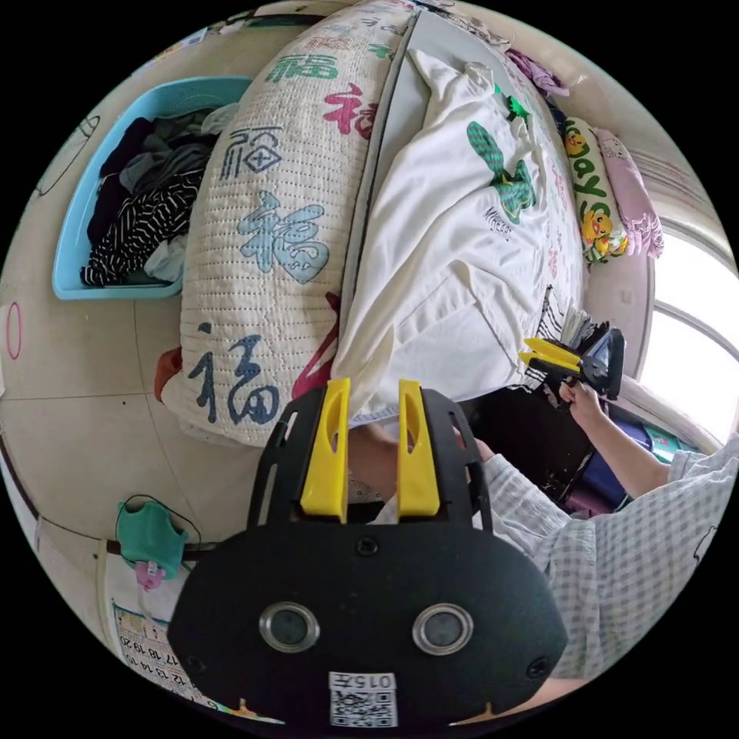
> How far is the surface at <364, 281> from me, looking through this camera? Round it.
0.18 metres
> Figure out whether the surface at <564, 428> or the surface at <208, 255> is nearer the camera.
the surface at <208, 255>
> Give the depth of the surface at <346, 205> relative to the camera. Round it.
0.16 metres
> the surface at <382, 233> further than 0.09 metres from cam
yes
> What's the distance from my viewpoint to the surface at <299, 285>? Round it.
0.17 metres
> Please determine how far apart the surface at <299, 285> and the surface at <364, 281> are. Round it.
0.06 metres
